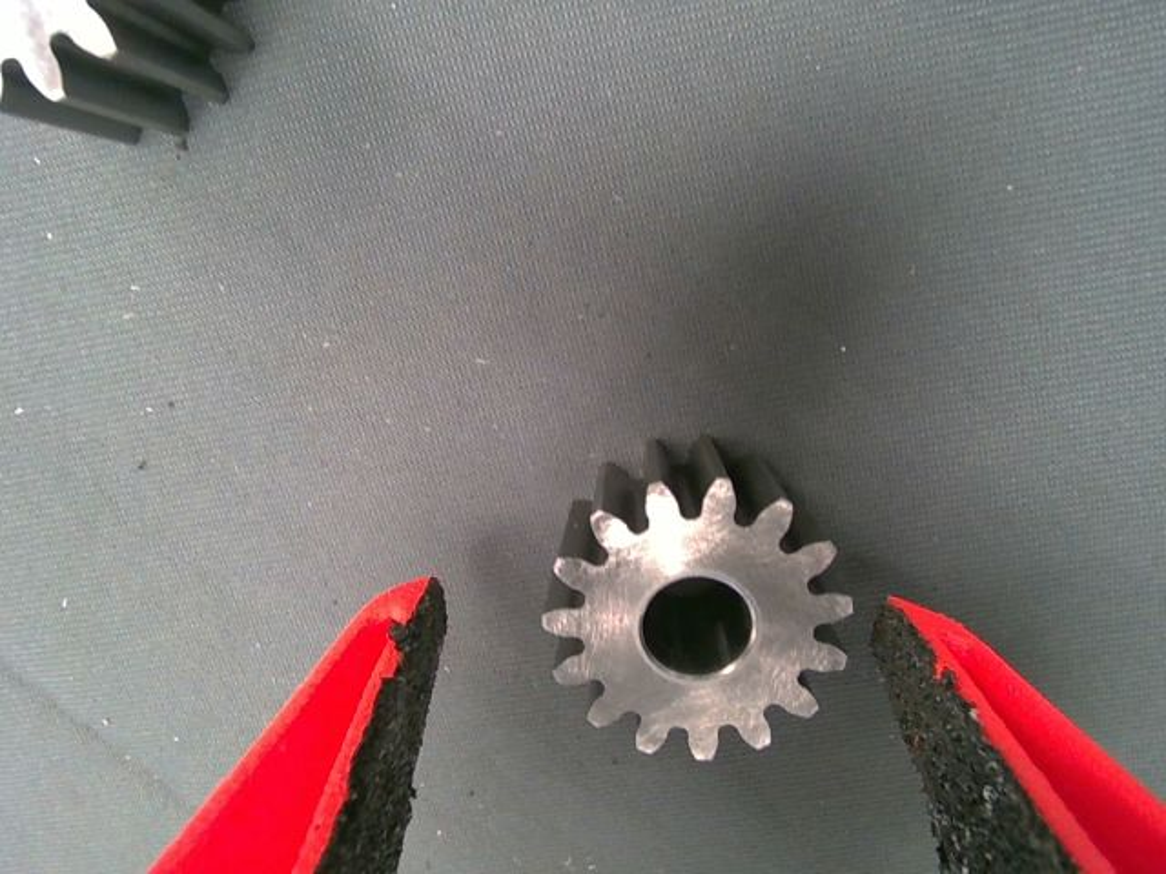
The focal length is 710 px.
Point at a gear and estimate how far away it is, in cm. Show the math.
Position in the image: (695, 614)
Edges: (596, 498), (771, 703)
Size in pixels = sqrt((771 - 596)**2 + (703 - 498)**2) = 270 px
Actual size ~ 3.8 cm
Depth = focal length * actual size / size in pixels = 710 * 3.8 / 270 = 10.0 cm
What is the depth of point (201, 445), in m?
0.116
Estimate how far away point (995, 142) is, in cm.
10.1
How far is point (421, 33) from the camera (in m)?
0.101
